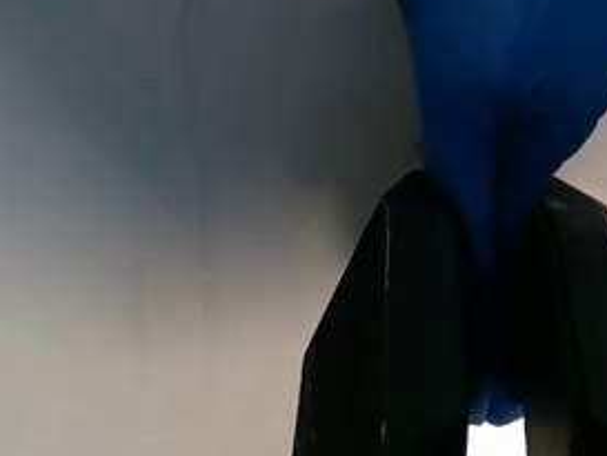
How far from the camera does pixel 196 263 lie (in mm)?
122

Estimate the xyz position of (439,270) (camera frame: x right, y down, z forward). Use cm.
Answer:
(1.4, 0.4, 9.2)

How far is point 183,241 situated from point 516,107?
4.8 centimetres

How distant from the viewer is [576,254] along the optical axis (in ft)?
0.304

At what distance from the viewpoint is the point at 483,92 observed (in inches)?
4.08

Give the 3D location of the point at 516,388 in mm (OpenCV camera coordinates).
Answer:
(27, 20, 109)

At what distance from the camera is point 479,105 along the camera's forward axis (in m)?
0.104

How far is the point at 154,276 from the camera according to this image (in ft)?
0.400

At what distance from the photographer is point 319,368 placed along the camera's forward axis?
0.084 meters

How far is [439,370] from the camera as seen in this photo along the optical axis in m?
0.081

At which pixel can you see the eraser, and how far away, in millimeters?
[532,30], 102 millimeters

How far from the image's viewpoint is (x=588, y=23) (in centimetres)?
10.2
